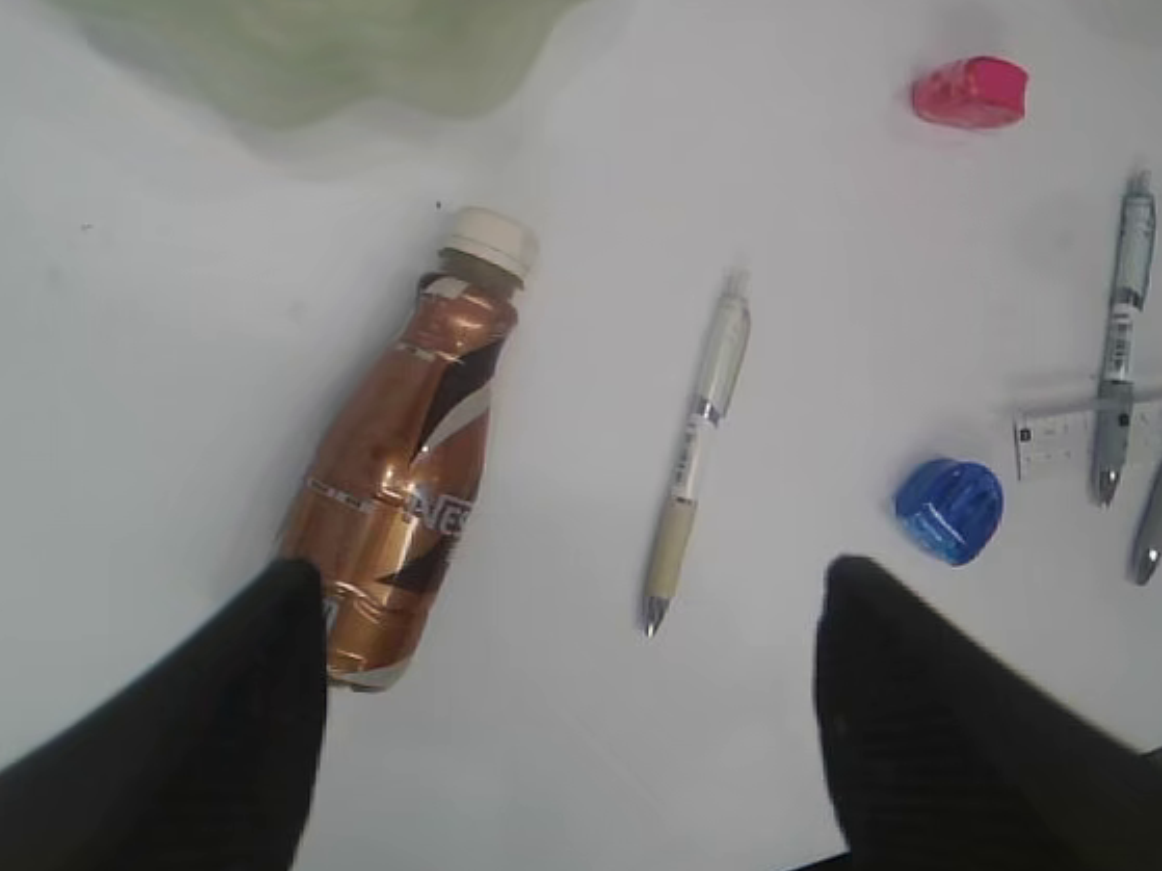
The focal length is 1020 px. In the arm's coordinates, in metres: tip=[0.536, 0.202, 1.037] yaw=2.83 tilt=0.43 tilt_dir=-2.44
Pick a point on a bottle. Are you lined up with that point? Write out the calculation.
Bottle: pixel (379, 512)
Spot straight below the gripper: (405, 457)
Offset right in the image ≈ -0.008 m
Offset up in the image ≈ -0.017 m
Image right, in the arm's axes = (cos(yaw), sin(yaw)) = (cos(2.83), sin(2.83)) = (-0.952, 0.307)
Image up, in the arm's axes = (-sin(yaw), cos(yaw)) = (-0.307, -0.952)
Move = offset right * image right + offset up * image up = -0.008 * (-0.952, 0.307) + (-0.017) * (-0.307, -0.952) = (0.013, 0.014) m
Target = tip + move = (0.536, 0.202) + (0.013, 0.014) = (0.549, 0.216) m
Distance to move = sqrt(0.013^2 + 0.014^2) = 0.019 m
Lined up (within 0.02 m)? 0.019 < 0.02, so yes
